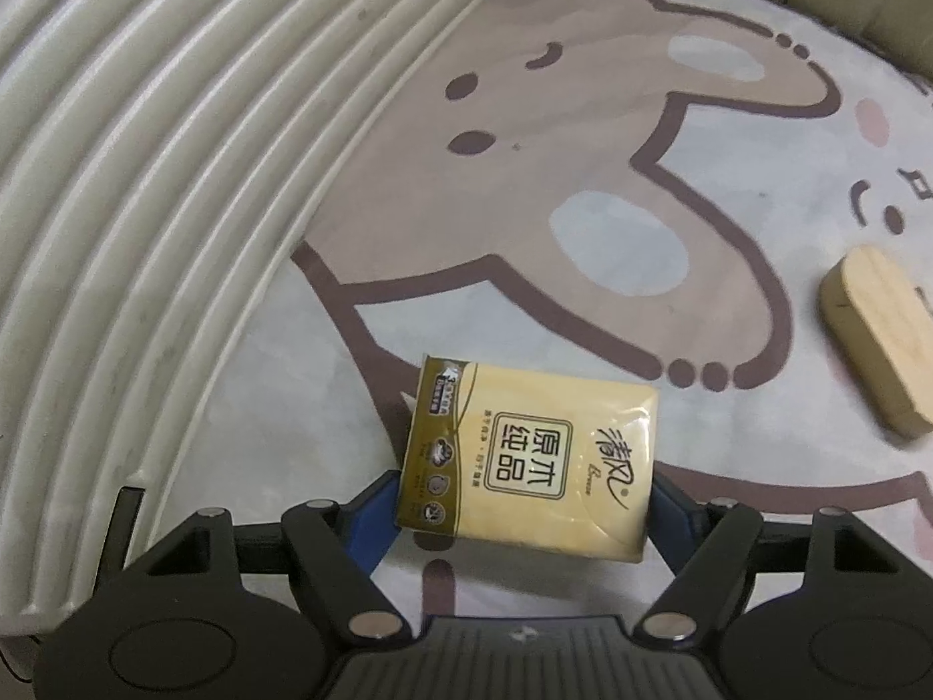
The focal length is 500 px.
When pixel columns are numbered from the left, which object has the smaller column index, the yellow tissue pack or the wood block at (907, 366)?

the yellow tissue pack

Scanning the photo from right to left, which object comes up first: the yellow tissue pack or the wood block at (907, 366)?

the wood block

